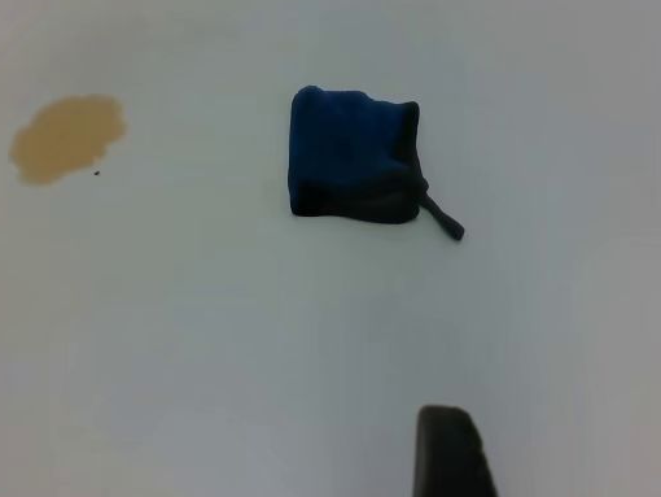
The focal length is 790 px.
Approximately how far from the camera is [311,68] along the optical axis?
0.65m

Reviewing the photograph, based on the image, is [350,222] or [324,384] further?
[350,222]

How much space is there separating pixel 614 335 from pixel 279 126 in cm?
28.6

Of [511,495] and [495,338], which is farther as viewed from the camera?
[495,338]

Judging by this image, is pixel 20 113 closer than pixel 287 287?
No

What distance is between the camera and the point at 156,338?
516 millimetres

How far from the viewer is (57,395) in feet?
1.62

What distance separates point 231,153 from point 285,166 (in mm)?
44

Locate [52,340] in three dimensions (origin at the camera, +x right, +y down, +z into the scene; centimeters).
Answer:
(-18.3, 6.1, 51.4)

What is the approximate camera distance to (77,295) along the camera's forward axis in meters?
0.53

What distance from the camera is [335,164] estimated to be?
575 mm

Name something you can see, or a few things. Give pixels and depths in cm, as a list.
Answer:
- rag (354, 153): 58.1 cm

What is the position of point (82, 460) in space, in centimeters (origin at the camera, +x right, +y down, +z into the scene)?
(-15.0, 12.8, 47.2)

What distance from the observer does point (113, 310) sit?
1.729ft

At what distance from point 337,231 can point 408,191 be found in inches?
2.27

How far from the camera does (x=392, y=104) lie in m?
0.61

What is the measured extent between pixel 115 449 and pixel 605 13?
52.9cm

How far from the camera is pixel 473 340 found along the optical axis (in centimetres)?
51.9
